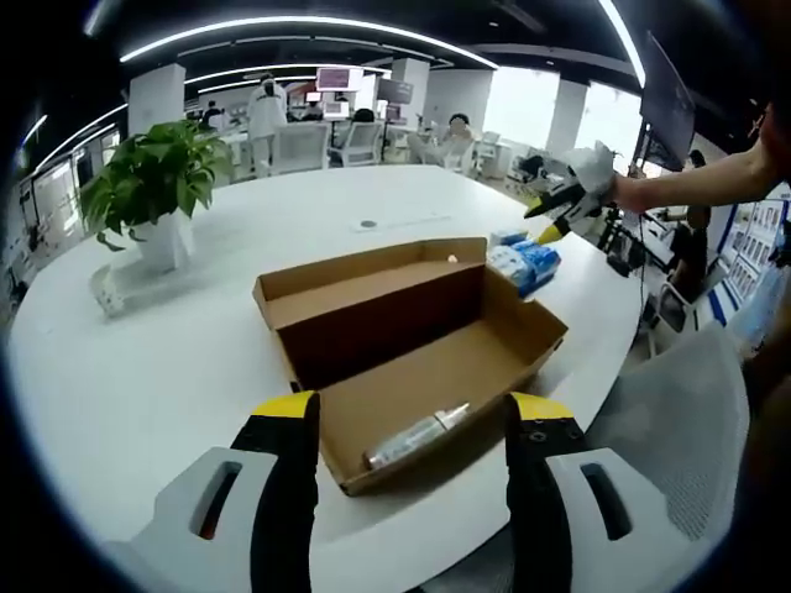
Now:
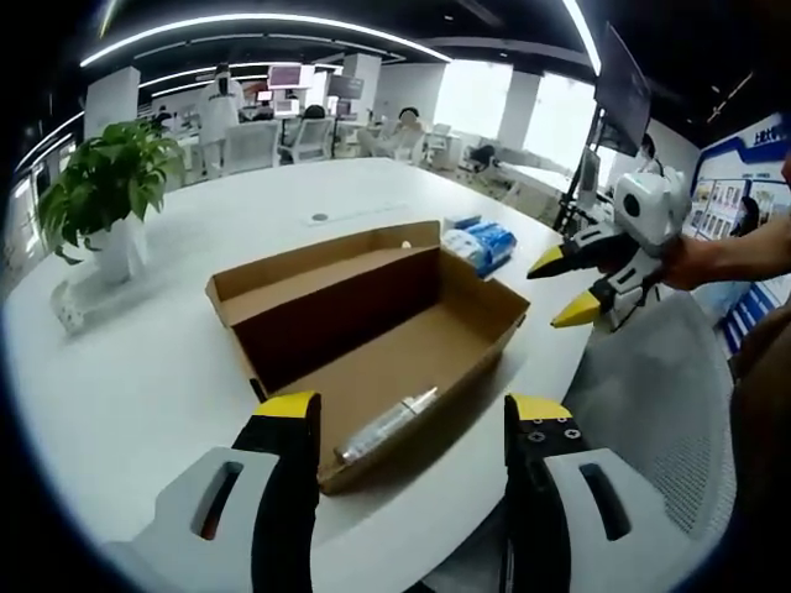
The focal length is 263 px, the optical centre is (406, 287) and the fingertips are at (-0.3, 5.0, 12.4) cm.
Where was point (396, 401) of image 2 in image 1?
[428, 414]
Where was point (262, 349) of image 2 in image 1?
[305, 353]
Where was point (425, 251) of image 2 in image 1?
[471, 268]
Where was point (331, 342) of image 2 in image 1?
[371, 351]
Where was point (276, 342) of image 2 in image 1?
[319, 348]
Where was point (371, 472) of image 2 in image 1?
[397, 478]
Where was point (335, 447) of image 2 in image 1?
[363, 453]
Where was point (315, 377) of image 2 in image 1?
[349, 384]
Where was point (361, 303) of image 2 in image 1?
[404, 315]
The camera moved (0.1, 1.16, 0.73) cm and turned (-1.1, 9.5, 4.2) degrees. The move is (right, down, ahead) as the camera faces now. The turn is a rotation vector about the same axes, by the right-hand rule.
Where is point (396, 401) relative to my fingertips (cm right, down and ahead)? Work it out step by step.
Match in image 1: (428, 414)
Lens distortion: small
Corrected for the turn = (428, 414) rotated by (1.1, -9.5, -4.2) degrees = (393, 407)
Shift in y = 407 - 401 = 6 px, too small to triangulate
Estimated depth ≈ 26.1 cm
Right of the camera ≈ -1.0 cm
Down from the camera ≈ 12.2 cm
Offset = (right, down, depth) - fingertips = (-1.0, 12.2, 26.1) - (-0.3, 5.0, 12.4) = (-0.7, 7.2, 13.7) cm
Between the fingers? no
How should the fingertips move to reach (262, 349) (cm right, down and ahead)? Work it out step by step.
Match in image 1: (305, 353)
Lens distortion: too large to triangulate
Estimated depth ≈ 22.4 cm
Right of the camera ≈ -14.0 cm
Down from the camera ≈ 6.0 cm
Offset = (right, down, depth) - fingertips = (-14.0, 6.0, 22.4) - (-0.3, 5.0, 12.4) = (-13.7, 1.0, 10.0) cm
Between the fingers? no
